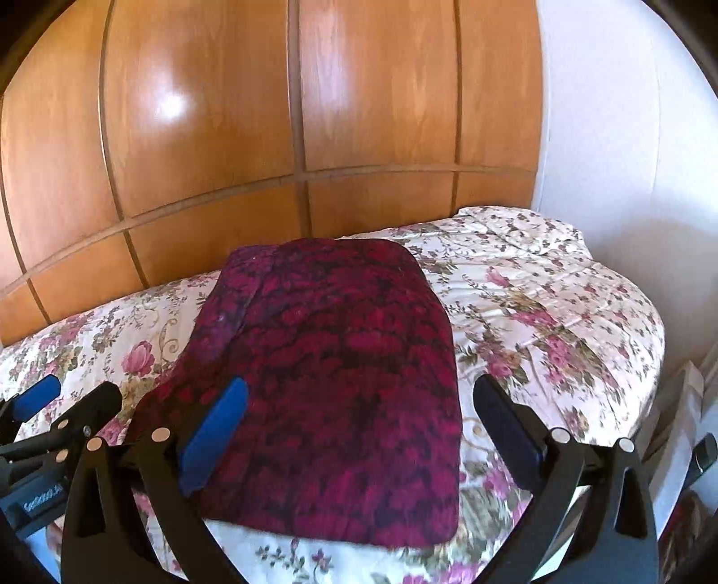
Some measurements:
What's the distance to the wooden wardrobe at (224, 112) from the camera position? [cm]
36.9 cm
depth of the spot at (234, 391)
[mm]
100 mm
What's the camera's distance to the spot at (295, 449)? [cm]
11.7 cm
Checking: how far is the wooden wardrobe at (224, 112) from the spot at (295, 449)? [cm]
52.8 cm
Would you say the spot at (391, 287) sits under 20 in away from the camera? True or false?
True
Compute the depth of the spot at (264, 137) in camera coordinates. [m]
0.431 m
